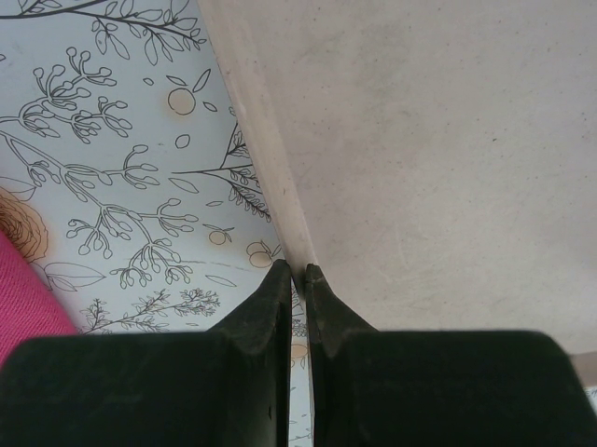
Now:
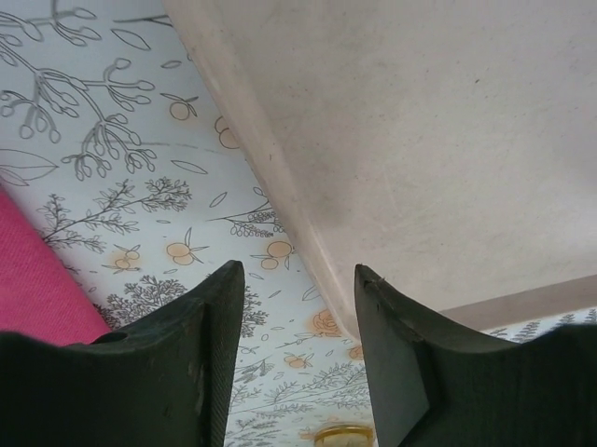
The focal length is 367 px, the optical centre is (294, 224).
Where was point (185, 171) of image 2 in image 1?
[216, 284]
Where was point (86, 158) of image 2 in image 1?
[131, 271]
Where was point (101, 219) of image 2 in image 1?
[135, 320]
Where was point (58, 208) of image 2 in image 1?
[99, 310]
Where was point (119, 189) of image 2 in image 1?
[156, 296]
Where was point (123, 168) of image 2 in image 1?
[162, 279]
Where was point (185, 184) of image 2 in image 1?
[215, 294]
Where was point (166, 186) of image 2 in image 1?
[198, 295]
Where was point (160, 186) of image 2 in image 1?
[193, 295]
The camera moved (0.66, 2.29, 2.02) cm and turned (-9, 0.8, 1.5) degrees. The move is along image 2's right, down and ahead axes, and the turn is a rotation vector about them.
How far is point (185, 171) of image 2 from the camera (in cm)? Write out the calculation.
Match in image 1: (216, 284)
Lens distortion: small
With the camera's turn undone = (216, 284) rotated by (9, -0.8, -1.5) degrees = (213, 228)
Parallax in y = 228 - 171 = 57 px
Pixels from centre = 228 - 224 = 4 px
Depth = (focal length * move down - pixels from centre * move ahead) / parallax = (367 * 2.29 - 4 * 2.02) / 57 = (840.43 - 8.08) / 57 = 832.35 / 57 = 14.6 cm
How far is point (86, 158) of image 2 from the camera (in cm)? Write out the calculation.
Match in image 1: (131, 271)
Lens distortion: small
With the camera's turn undone = (131, 271) rotated by (9, -0.8, -1.5) degrees = (127, 218)
Parallax in y = 218 - 158 = 60 px
Pixels from centre = 218 - 224 = -6 px
Depth = (focal length * move down - pixels from centre * move ahead) / parallax = (367 * 2.29 - (-6) * 2.02) / 60 = (840.43 - (-12.12)) / 60 = 852.55 / 60 = 14.2 cm
